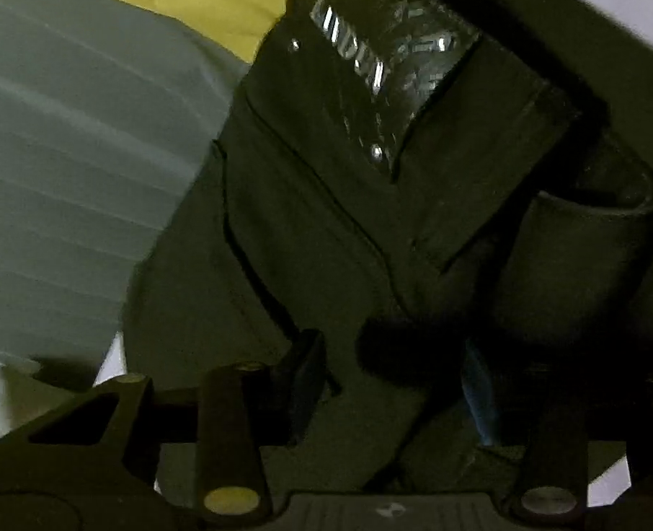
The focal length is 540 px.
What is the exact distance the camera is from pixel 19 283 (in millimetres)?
1381

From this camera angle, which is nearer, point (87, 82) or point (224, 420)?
point (224, 420)

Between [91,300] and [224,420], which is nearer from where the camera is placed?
[224,420]

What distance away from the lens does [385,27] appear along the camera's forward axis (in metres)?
0.148

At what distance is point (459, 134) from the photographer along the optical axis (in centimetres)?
13.2

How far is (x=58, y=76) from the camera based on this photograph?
97.2 cm

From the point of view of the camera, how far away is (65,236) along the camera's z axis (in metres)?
1.325

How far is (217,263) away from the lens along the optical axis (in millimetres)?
244

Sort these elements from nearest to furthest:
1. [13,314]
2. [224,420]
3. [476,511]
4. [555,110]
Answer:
[476,511] < [224,420] < [555,110] < [13,314]

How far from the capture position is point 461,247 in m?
0.124

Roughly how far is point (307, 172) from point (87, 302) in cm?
150.7

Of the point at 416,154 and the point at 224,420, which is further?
the point at 416,154

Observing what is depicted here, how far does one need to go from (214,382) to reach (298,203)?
0.115 m

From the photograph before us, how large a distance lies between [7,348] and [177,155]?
95.9 cm

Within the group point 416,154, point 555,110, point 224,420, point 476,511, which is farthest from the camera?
point 416,154

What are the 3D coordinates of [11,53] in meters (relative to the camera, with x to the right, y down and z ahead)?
(-0.663, -0.411, 0.907)

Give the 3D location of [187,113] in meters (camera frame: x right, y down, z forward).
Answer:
(-0.303, -0.316, 1.092)

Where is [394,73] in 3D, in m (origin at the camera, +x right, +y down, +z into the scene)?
(0.019, -0.054, 0.145)

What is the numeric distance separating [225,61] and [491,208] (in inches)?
37.24

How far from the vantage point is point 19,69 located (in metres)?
0.944

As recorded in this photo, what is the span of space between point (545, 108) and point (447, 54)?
3.2 centimetres

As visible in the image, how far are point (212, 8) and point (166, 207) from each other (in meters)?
0.590

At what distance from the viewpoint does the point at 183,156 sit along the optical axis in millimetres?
1187
